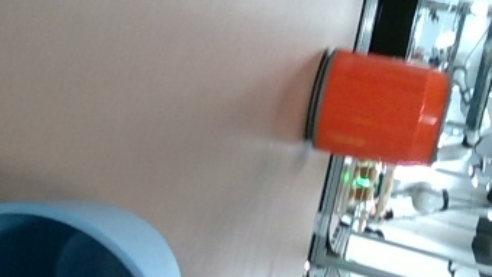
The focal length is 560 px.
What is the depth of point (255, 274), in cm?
77.5
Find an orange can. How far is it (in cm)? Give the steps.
Position in the image: (379, 108)
Edge pixels: (369, 158), (386, 56)
Size in the image = √((386 - 369)² + (158 - 56)²) = 103 px
Real size ≈ 16.9 cm
Distance from the camera = focal length × real size / size in the image = 560 × 16.9 / 103 = 91.9 cm
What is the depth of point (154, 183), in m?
0.35
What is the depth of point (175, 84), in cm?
35.1
